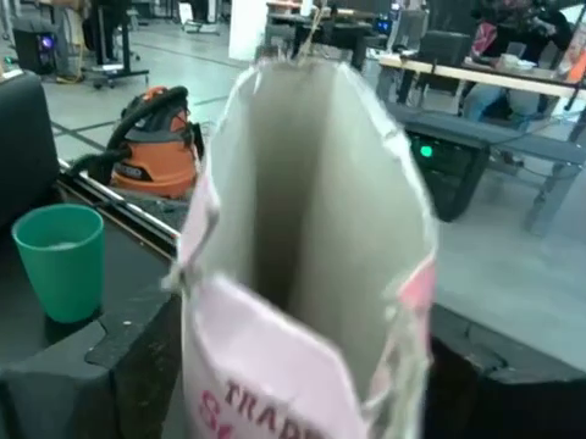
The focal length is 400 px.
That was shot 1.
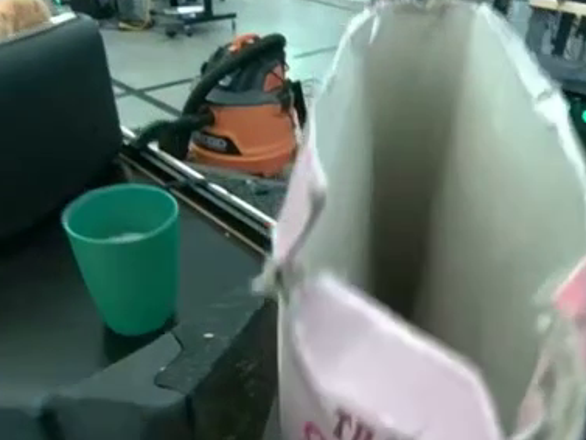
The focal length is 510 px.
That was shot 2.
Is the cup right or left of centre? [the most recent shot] left
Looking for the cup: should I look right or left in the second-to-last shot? left
